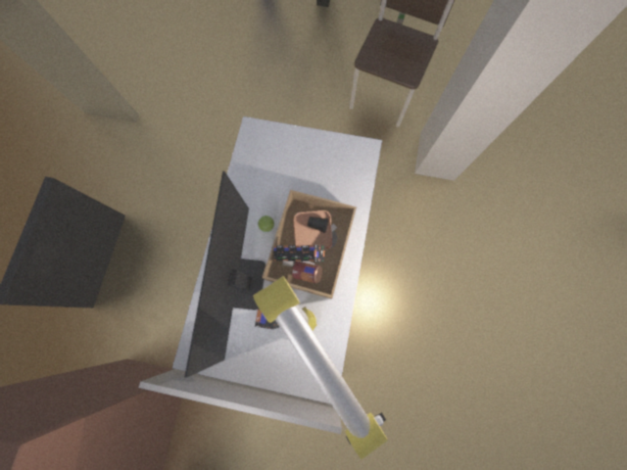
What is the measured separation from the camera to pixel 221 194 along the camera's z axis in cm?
105.4

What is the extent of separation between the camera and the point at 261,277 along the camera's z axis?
149.3 centimetres

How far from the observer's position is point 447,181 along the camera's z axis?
2.429 metres

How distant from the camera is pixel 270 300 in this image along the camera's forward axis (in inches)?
33.79

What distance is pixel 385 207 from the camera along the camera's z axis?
2.392 meters

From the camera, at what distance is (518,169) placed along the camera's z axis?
2440mm

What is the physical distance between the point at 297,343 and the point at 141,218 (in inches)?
77.17

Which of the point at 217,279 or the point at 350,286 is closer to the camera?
the point at 217,279

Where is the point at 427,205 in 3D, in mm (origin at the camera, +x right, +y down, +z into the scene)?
(809, -212, 2390)

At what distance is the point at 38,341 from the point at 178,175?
4.671ft

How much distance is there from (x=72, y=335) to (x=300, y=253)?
1.879 m

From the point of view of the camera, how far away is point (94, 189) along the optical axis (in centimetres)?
246.4

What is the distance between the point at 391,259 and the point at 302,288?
1098 millimetres

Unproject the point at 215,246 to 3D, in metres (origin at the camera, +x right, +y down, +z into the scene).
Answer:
(-0.304, 0.035, 1.039)

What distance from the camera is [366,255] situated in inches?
91.08

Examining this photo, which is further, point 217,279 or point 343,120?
point 343,120

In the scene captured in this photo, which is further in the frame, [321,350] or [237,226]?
[237,226]

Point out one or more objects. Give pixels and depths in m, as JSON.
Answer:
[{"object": "tray", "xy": [311, 233], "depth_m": 1.494}, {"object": "monitor", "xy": [222, 280], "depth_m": 1.157}, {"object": "box", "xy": [299, 253], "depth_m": 1.328}]
